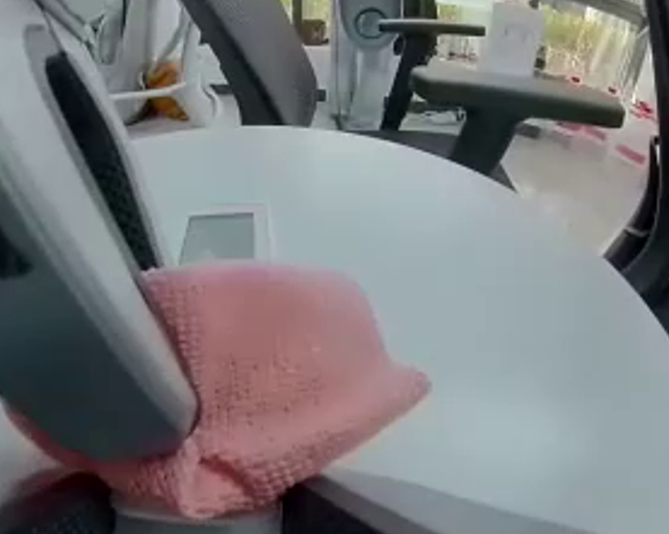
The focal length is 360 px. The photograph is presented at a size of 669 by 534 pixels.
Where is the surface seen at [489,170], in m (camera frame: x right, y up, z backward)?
(0.180, 0.109, -0.431)

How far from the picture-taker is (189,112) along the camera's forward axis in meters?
0.87

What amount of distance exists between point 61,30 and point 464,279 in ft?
0.68

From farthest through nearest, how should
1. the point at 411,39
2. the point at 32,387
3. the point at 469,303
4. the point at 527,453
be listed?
1. the point at 411,39
2. the point at 469,303
3. the point at 527,453
4. the point at 32,387

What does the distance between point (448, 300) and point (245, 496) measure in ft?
0.47

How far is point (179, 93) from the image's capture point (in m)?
0.81

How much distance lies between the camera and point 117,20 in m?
0.73

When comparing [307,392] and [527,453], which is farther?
[527,453]

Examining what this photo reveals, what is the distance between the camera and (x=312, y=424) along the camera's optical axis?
7.9 centimetres

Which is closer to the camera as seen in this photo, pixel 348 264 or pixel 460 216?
pixel 348 264

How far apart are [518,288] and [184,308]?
18.6cm

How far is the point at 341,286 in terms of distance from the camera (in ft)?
0.33

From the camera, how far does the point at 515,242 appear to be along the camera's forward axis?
235 millimetres

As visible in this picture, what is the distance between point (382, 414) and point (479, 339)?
104 millimetres

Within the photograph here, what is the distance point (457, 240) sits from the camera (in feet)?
0.75

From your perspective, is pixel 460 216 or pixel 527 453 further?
pixel 460 216

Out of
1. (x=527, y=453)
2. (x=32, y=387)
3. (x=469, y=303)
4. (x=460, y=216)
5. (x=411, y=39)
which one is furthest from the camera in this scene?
(x=411, y=39)

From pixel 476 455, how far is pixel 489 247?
0.13m

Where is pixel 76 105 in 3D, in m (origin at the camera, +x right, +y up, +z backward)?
(-0.070, 0.049, -0.082)

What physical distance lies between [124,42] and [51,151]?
1.03 meters

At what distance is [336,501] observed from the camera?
0.193 feet

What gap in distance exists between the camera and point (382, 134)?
0.91 meters

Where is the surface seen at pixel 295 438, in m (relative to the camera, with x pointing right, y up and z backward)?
(-0.007, -0.038, -0.076)
